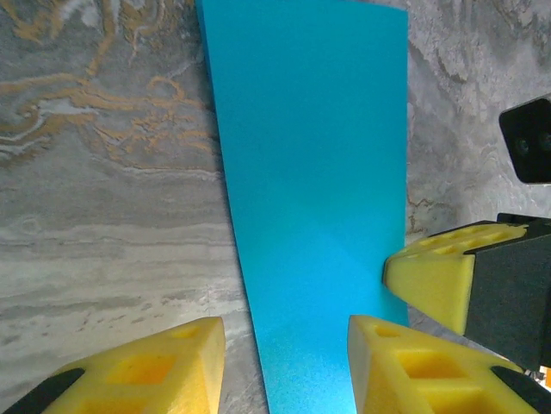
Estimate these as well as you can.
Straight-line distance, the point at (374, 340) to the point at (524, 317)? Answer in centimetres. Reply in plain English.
A string stretched from the point at (374, 340) to the point at (524, 317) would measure 10.5 cm.
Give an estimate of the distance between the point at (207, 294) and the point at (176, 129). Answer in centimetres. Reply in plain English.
distance from the point at (207, 294) to the point at (176, 129) is roughly 5.1 cm
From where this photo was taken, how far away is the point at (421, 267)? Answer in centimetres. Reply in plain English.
The camera depth at the point at (421, 267) is 15.2 cm.
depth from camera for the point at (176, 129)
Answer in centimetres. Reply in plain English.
From the look of it, the point at (176, 129) is 9.3 cm from the camera.
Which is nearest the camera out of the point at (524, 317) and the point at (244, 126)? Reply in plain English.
Of the point at (524, 317) and the point at (244, 126), the one in front from the camera's view is the point at (244, 126).
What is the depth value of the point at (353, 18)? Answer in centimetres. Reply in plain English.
The point at (353, 18) lies at roughly 13.0 cm from the camera.
